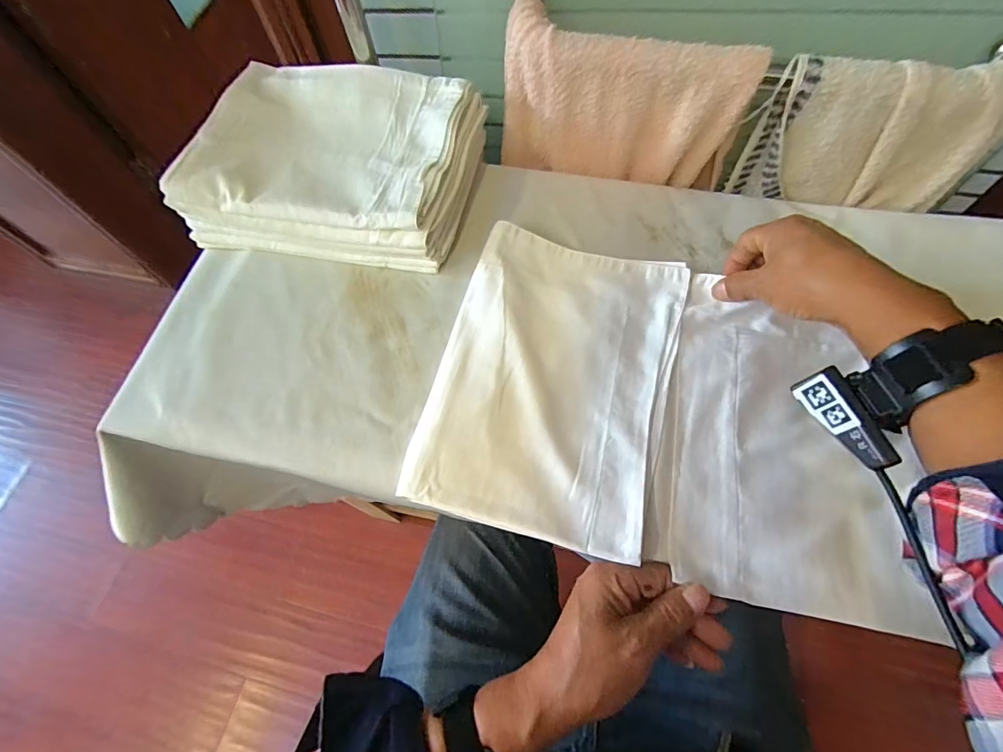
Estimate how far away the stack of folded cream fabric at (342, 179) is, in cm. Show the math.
Edges: (175, 156), (472, 187)
Real span: about 32.3 cm
Span in the image = sqrt((472 - 175)^2 + (187 - 156)^2) = 299 px
Focal length: about 440 px
Distance from the camera = focal length * real span / span in the image = 440 * 32.3 / 299 = 47.5 cm
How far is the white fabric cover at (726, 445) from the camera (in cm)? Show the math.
Edges: (398, 472), (949, 635)
Real span: about 48.5 cm
Span in the image = sqrt((949 - 398)^2 + (635 - 472)^2) = 575 px
Distance from the camera = focal length * real span / span in the image = 440 * 48.5 / 575 = 37.1 cm
